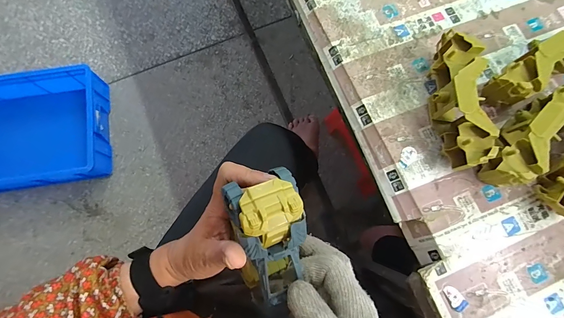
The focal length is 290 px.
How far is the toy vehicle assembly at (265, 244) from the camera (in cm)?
27.3
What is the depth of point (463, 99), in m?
0.34
